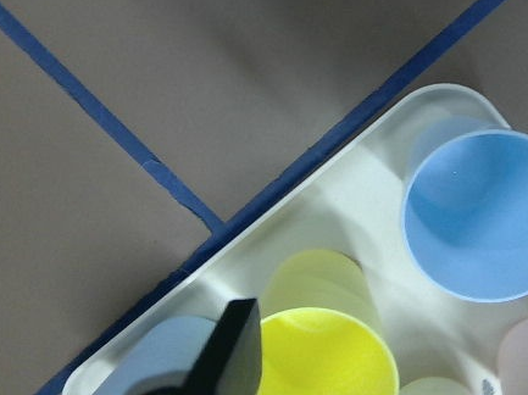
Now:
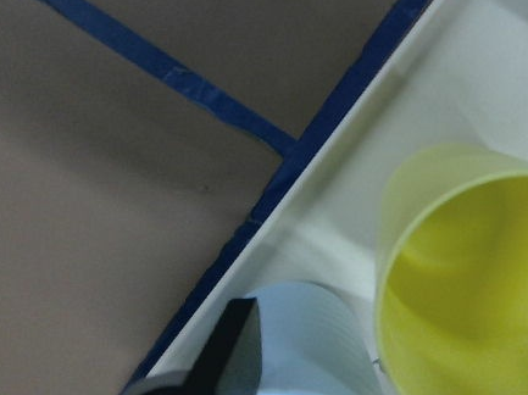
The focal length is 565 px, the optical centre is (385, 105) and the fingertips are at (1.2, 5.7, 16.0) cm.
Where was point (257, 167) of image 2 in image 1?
[193, 235]
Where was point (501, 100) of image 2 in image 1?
[371, 228]
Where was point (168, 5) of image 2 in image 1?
[157, 118]
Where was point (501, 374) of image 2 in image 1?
out of view
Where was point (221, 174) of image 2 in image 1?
[167, 235]
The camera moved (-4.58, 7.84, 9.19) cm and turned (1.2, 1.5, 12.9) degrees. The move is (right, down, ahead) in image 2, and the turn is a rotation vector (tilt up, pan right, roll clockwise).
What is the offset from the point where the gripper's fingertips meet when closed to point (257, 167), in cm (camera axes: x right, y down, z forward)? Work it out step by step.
In image 1: (193, 235)
Lens distortion: small
With the camera's turn undone = (193, 235) rotated by (-1.2, -1.5, -12.9) degrees = (211, 291)
Shift in y = 291 - 167 = 124 px
Pixels from centre = 291 - 105 = 186 px
Depth = (focal length × move down - pixels from centre × move ahead) / shift = (565 × 7.84 - 186 × 9.19) / 124 = (4429.6 - 1709.34) / 124 = 2720.26 / 124 = 21.9 cm
Right of the camera = (x - centre x) × depth / focal length = (257 - 385) × 21.9 / 565 = -5.0 cm
Down from the camera = (y - centre y) × depth / focal length = (167 - 105) × 21.9 / 565 = 2.4 cm
From the fingertips = (right, down, depth) - fingertips = (-5.0, 2.4, 21.9) - (1.2, 5.7, 16.0) = (-6.2, -3.3, 5.9) cm
Is that point where the fingertips would close? no
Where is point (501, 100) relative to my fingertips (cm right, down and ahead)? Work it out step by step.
In image 1: (371, 228)
Lens distortion: small
With the camera's turn undone = (371, 228) rotated by (-1.2, -1.5, -12.9) degrees = (386, 242)
Shift in y = 242 - 100 = 142 px
Pixels from centre = 242 - 105 = 137 px
Depth = (focal length × move down - pixels from centre × move ahead) / shift = (565 × 7.84 - 137 × 9.19) / 142 = (4429.6 - 1259.03) / 142 = 3170.57 / 142 = 22.3 cm
Right of the camera = (x - centre x) × depth / focal length = (501 - 385) × 22.3 / 565 = 4.6 cm
Down from the camera = (y - centre y) × depth / focal length = (100 - 105) × 22.3 / 565 = -0.2 cm
From the fingertips = (right, down, depth) - fingertips = (4.6, -0.2, 22.3) - (1.2, 5.7, 16.0) = (3.4, -5.9, 6.3) cm
Is that point where the fingertips would close? no
